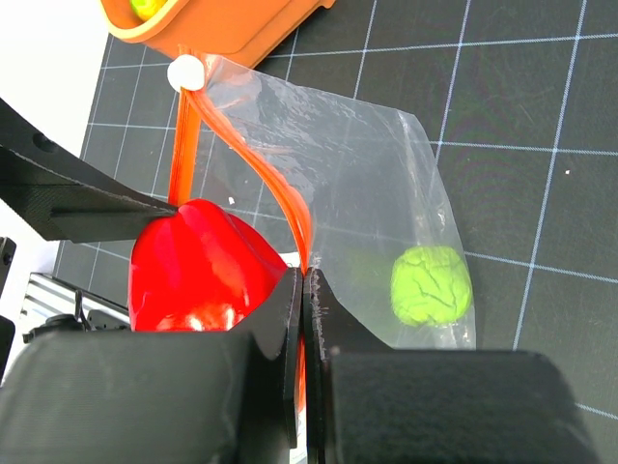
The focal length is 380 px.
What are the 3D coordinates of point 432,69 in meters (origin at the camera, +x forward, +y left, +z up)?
(0.410, -0.133, 0.177)

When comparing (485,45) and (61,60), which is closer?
(485,45)

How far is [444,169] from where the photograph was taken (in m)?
0.39

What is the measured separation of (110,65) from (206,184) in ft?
1.17

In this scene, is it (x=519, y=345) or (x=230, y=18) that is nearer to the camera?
(x=519, y=345)

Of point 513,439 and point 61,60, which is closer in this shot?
point 513,439

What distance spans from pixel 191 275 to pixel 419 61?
0.38m

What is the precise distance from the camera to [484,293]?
1.181 feet

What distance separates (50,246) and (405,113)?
70.4 cm

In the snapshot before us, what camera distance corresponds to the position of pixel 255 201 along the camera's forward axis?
497 mm

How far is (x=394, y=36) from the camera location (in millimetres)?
435

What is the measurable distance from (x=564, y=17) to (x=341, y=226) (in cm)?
29.2

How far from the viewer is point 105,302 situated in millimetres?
609

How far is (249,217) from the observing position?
0.50m

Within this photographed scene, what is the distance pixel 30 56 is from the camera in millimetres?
644

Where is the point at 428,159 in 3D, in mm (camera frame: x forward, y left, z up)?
(400, -125, 77)

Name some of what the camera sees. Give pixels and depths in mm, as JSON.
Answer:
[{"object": "red-orange zipper", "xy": [182, 144], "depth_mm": 188}]

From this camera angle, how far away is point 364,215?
0.41m
